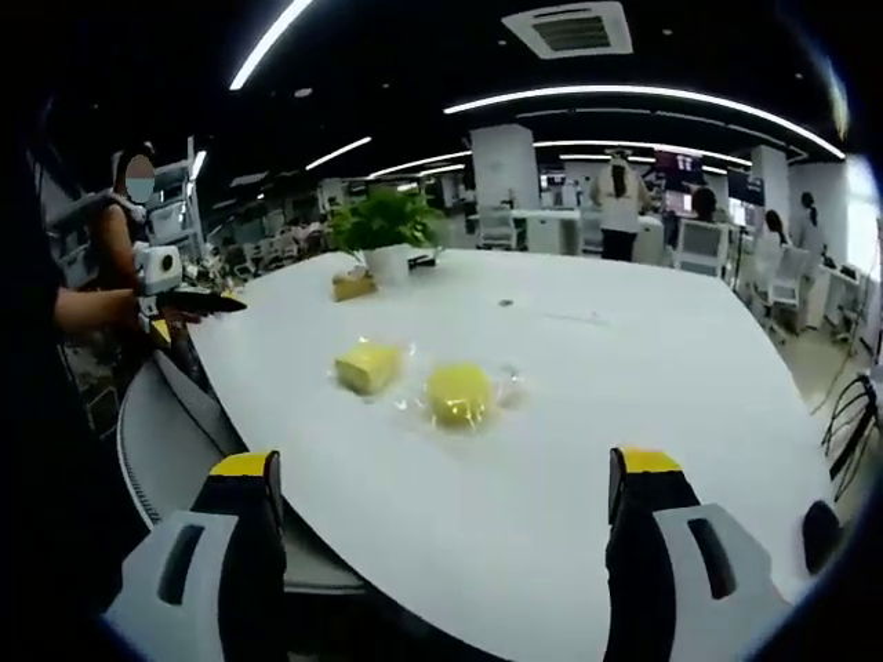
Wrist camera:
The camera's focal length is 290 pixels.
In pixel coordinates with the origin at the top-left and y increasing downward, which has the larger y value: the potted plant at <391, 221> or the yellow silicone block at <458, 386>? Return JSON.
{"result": "the yellow silicone block"}
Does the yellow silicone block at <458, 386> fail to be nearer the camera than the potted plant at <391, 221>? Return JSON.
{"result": "no"}
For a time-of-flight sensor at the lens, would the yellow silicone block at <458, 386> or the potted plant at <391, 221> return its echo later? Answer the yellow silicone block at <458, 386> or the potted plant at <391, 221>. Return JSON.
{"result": "the potted plant"}
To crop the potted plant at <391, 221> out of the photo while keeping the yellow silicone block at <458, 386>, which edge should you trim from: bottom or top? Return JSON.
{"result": "top"}
